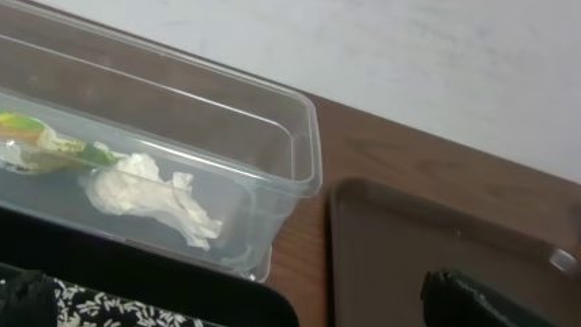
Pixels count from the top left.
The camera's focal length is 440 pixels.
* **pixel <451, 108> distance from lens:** 0.662 meters
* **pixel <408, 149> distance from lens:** 0.616 meters
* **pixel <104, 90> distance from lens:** 0.386 meters
